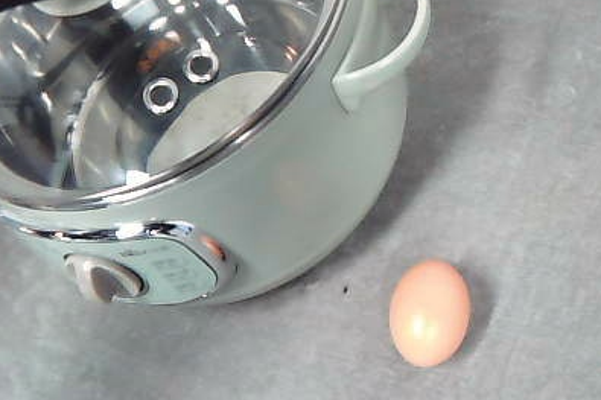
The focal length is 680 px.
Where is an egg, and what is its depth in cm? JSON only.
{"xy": [432, 301], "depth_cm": 35.3}
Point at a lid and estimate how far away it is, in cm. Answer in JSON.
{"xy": [67, 105], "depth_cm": 41.7}
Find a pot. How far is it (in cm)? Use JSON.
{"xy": [181, 128], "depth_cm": 45.5}
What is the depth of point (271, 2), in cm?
41.3
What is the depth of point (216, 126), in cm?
44.5
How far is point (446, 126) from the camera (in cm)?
43.5
